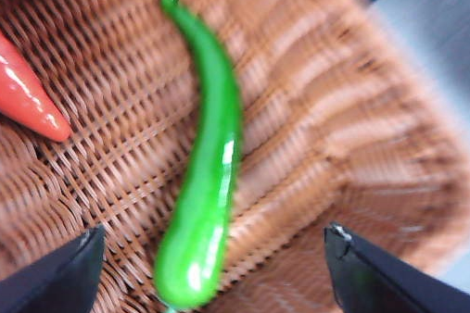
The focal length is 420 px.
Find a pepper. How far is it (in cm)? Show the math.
Pixel: (202, 171)
Edges: (195, 308), (202, 19)
Size in pixels = √((202 − 195)² + (308 − 19)²) = 289 px
Real size ≈ 15.0 cm
Distance from the camera = focal length × real size / size in pixels = 420 × 15.0 / 289 = 21.8 cm
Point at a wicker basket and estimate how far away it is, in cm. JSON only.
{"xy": [349, 124], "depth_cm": 21.8}
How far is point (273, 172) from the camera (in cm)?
23.4
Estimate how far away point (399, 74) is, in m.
0.191
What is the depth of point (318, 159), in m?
0.237
